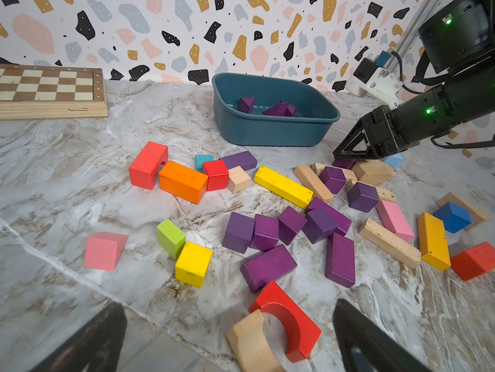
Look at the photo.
In this picture, how far from the camera is the chessboard at (16, 88)?
Answer: Roughly 307 millimeters.
what sideways move puts the gripper in line with the chessboard at (16, 88)?
Answer: For the chessboard at (16, 88): 314 millimeters to the left.
Does the hand have to go higher or lower in its camera image to point at the chessboard at (16, 88)?
Answer: Go up.
